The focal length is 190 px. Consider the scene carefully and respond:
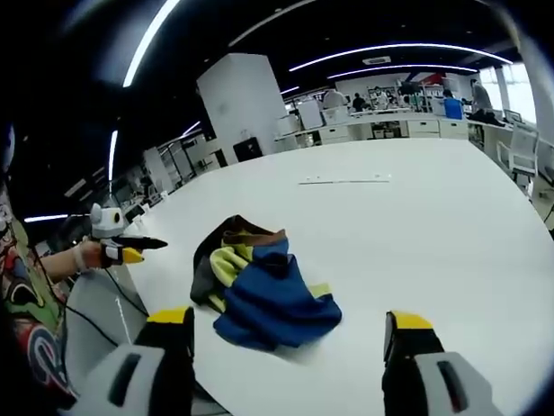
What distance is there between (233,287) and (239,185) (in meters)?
0.706

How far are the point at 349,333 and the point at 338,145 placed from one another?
40.76 inches

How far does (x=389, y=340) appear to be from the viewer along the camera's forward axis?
0.066 m

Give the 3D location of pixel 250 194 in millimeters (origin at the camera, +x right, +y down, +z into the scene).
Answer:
(-100, -49, 710)

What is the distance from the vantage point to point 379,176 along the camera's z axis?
0.490 metres

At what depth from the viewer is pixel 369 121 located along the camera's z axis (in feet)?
6.594

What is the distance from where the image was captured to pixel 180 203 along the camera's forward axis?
107.1cm

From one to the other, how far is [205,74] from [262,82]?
3.566 feet

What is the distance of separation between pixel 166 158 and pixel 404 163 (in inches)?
253.72

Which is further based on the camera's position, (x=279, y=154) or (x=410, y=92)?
(x=410, y=92)

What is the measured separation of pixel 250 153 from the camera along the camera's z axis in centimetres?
280.4

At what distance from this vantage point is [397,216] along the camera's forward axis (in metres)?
0.311

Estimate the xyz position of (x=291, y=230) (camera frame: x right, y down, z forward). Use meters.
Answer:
(0.031, 0.049, 0.398)

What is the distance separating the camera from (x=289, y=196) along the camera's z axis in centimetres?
56.7

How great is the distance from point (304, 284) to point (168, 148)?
6574 mm

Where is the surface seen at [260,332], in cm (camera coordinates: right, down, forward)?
(-2.2, 14.7, 18.9)

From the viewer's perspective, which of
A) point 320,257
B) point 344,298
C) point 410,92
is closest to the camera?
point 344,298

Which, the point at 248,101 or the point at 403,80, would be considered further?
the point at 403,80

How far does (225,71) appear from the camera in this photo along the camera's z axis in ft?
8.175

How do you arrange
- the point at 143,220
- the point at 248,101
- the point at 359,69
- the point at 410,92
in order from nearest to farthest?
the point at 143,220
the point at 248,101
the point at 410,92
the point at 359,69

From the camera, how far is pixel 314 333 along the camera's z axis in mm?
178

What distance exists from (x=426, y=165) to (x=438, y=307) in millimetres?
511

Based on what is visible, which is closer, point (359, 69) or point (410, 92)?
point (410, 92)
